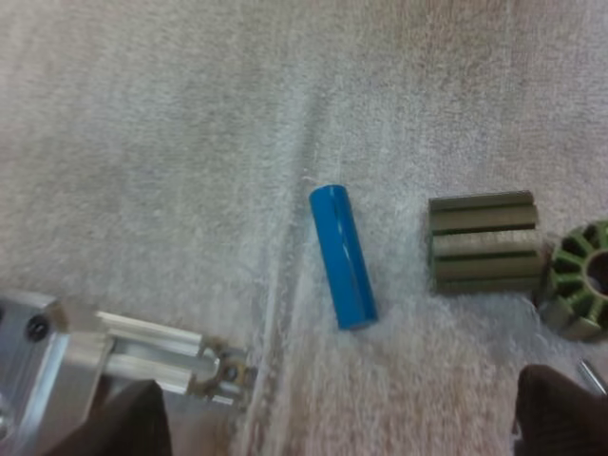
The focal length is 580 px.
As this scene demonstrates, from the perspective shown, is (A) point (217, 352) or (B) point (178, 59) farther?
(B) point (178, 59)

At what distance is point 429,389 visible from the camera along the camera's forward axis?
24.4cm

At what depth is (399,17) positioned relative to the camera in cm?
30.3

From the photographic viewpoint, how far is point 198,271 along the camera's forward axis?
281mm

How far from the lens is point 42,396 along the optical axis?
21.8 cm

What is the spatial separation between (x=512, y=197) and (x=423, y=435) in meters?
0.103

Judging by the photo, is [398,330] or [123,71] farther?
[123,71]

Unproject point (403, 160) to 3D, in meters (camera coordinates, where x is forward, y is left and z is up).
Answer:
(0.278, -0.042, 0.038)

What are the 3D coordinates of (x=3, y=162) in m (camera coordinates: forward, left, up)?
(0.324, 0.173, 0.042)

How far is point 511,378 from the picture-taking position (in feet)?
0.784

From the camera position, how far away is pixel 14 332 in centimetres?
22.5

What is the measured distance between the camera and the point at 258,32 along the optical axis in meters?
0.317

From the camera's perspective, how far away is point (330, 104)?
29.5cm

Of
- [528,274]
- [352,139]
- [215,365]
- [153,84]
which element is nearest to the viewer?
[528,274]

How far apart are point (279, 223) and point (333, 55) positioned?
0.095 metres

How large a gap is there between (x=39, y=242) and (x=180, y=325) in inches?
3.67

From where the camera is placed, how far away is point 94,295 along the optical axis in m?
0.288

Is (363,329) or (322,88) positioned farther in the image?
(322,88)

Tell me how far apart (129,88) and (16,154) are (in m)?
0.073

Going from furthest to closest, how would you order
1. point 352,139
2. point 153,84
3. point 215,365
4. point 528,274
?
point 153,84
point 352,139
point 215,365
point 528,274

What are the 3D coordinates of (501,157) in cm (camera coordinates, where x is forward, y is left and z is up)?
(26.9, -8.6, 3.8)

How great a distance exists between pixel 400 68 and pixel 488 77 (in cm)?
4.3

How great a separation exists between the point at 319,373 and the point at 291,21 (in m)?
0.188
